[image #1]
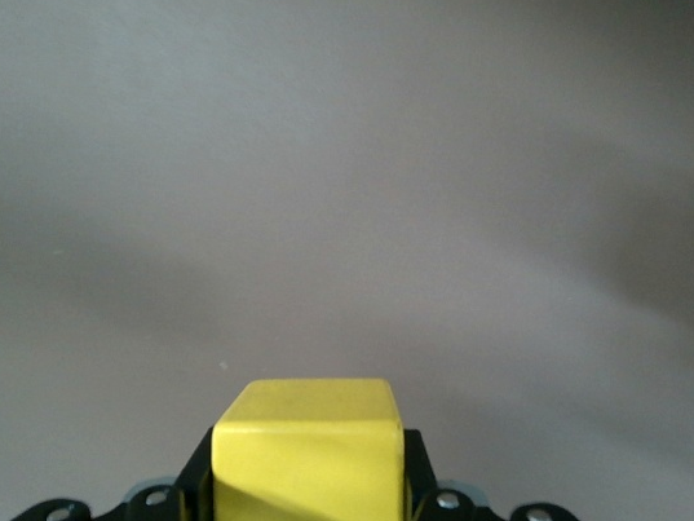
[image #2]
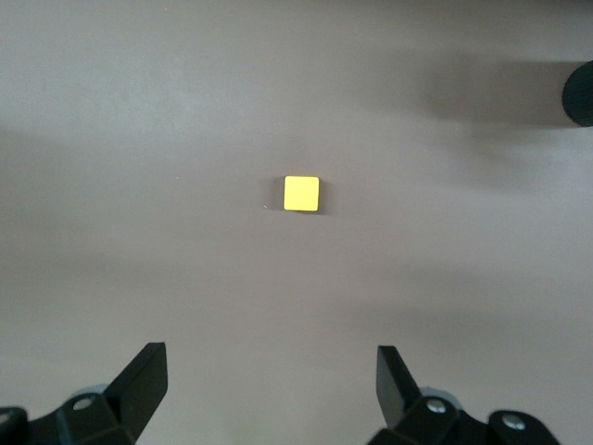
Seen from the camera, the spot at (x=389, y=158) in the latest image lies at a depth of 22 inches.
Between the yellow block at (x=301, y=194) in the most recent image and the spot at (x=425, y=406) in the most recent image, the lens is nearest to the spot at (x=425, y=406) in the most recent image.
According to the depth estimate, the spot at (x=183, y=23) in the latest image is 22 inches from the camera.
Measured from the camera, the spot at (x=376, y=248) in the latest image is 23 inches away.
